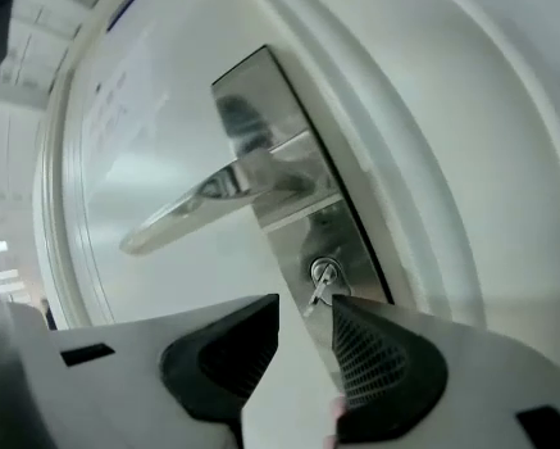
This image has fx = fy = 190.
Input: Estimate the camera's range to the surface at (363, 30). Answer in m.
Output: ~0.074 m
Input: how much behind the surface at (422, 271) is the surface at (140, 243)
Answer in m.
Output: ~0.026 m
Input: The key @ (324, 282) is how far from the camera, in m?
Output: ~0.135 m
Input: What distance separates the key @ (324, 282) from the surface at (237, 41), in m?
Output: ~0.237 m
